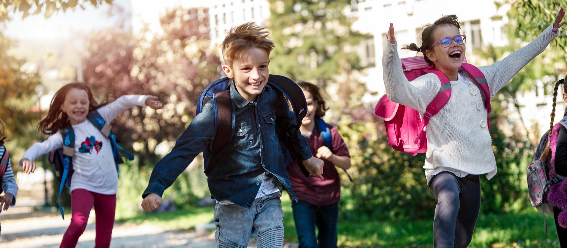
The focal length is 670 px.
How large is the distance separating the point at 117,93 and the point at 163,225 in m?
7.40

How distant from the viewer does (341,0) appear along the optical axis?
114ft

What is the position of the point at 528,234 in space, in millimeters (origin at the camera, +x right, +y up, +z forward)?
(2952, -1330, 8046)

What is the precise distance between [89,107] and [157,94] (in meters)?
14.2

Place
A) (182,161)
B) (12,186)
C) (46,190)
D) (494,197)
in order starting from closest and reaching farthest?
(182,161) < (12,186) < (494,197) < (46,190)

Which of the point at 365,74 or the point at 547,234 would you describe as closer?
the point at 547,234

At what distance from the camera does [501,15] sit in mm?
16767

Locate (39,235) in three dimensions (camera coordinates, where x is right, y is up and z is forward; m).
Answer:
(-5.55, -2.54, 15.10)

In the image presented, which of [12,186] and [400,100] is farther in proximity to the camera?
[12,186]

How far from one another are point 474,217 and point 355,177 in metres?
7.52

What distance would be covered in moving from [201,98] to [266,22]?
31344 millimetres

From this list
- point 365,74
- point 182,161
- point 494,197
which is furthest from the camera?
point 365,74

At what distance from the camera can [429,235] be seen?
29.3ft

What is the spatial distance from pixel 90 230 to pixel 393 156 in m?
7.70

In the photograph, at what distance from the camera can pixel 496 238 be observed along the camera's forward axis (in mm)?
7956

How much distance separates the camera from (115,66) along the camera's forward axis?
21096 millimetres

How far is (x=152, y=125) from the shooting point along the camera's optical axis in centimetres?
2076

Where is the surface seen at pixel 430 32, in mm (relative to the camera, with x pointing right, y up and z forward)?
(959, 596, 4355)

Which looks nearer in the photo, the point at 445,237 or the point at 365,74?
the point at 445,237

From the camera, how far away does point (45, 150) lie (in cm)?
575

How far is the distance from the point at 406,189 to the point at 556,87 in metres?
6.22

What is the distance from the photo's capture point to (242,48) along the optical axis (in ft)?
12.8

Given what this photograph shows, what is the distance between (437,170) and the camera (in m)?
4.21
